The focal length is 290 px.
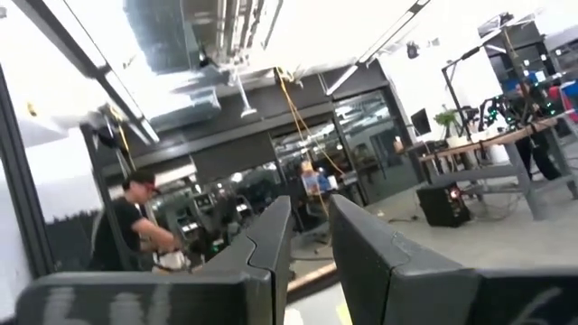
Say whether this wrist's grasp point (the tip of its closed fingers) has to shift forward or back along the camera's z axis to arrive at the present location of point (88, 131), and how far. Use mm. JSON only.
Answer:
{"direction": "forward", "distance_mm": 2666}

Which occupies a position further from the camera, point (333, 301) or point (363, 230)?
point (333, 301)

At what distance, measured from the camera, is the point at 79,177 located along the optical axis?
9.235ft

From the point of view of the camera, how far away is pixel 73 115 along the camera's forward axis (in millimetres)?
2976

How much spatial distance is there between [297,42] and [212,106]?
1.59m

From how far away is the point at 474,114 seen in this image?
3.50 meters

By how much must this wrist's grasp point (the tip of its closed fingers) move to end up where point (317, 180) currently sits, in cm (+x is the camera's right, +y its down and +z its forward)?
(47.1, 28.3, 447.9)

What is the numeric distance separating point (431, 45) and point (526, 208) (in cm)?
315.1

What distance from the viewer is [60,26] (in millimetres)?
2072

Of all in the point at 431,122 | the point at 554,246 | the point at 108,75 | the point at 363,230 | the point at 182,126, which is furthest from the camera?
the point at 182,126

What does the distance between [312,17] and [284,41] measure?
21.32 inches

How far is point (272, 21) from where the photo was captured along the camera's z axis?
350.0 centimetres

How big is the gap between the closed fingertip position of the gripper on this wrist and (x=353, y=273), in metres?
0.03

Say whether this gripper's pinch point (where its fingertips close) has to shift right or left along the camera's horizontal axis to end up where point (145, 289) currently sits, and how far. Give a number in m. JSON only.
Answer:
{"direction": "left", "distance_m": 0.028}

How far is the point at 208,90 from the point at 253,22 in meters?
1.30

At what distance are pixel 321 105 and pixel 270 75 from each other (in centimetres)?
104.9

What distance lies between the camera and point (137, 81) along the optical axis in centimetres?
365.8

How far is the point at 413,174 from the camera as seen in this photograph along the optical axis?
207.82 inches

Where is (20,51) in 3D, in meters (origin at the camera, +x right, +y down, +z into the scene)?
(-2.206, -0.902, 2.409)

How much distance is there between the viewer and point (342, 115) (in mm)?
5291

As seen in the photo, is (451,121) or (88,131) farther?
(451,121)

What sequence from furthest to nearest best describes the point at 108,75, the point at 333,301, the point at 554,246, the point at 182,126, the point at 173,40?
the point at 182,126
the point at 173,40
the point at 108,75
the point at 554,246
the point at 333,301

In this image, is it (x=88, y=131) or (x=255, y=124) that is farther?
(x=255, y=124)

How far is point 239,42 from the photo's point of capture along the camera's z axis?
148.19 inches

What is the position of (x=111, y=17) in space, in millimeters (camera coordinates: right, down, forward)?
(-1611, -1318, 2673)

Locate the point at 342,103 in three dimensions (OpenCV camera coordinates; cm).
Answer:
(102.1, -104.3, 533.4)

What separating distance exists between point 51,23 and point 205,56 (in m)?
1.94
